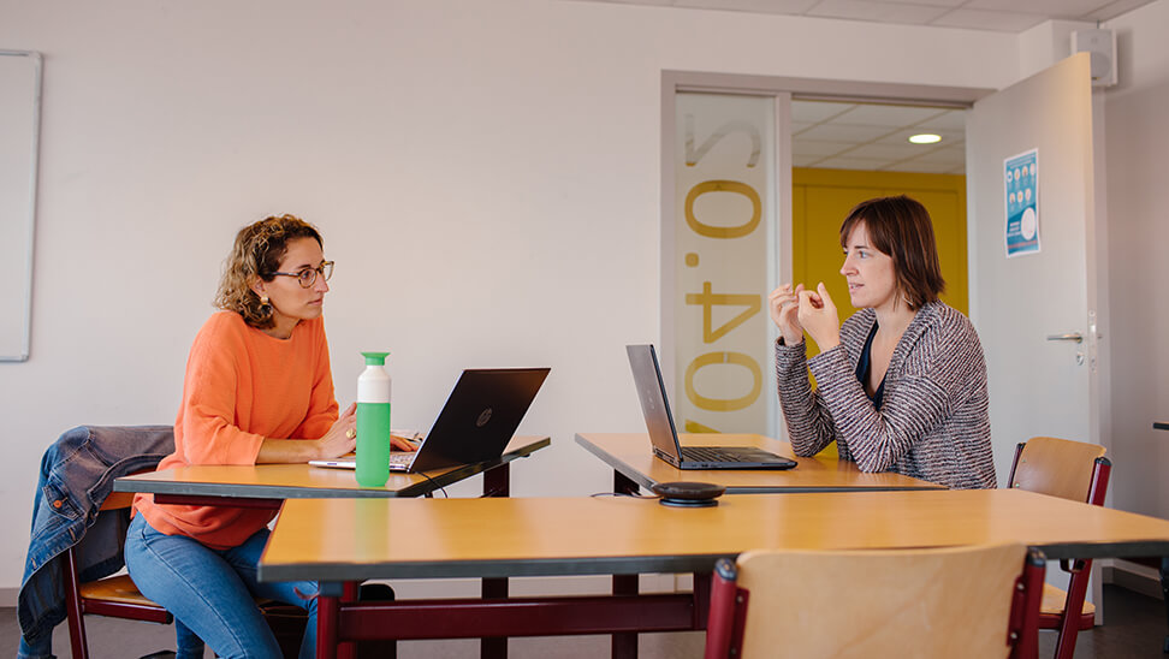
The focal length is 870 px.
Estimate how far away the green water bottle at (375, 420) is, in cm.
160.8
